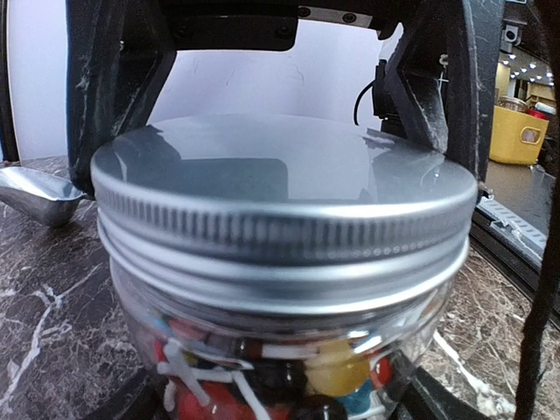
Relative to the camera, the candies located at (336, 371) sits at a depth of 4.8 centimetres.
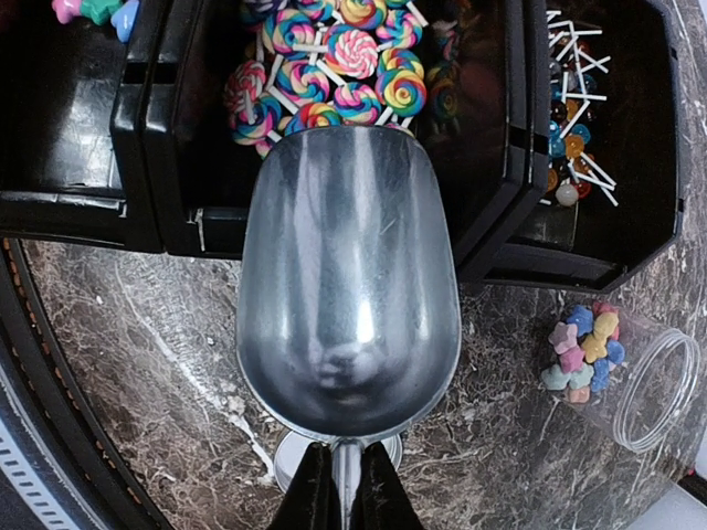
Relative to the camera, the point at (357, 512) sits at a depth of 6.2 centimetres.
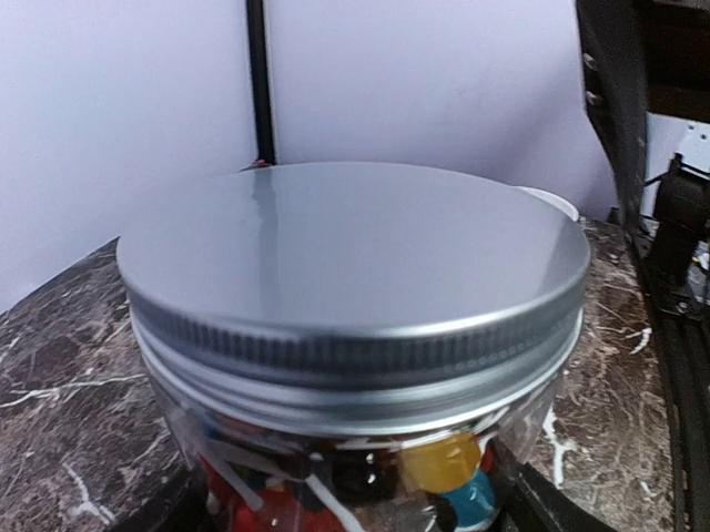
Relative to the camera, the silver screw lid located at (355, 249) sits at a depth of 5.7 centimetres.
